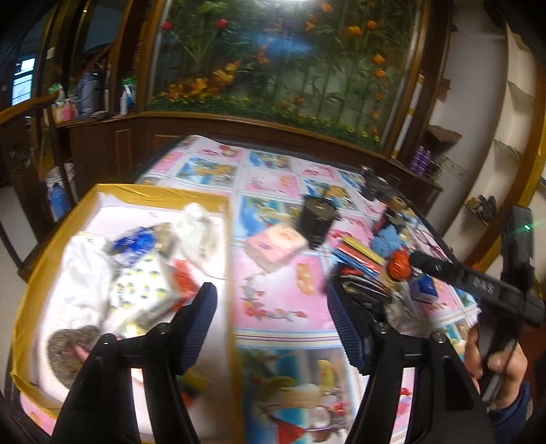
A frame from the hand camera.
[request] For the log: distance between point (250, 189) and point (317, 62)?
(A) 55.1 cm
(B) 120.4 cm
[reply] (B)
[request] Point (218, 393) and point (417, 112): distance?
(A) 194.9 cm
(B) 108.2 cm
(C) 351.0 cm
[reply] (A)
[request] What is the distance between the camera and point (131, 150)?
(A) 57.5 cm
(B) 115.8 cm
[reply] (B)
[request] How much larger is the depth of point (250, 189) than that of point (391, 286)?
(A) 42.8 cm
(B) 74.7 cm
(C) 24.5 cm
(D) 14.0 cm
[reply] (D)
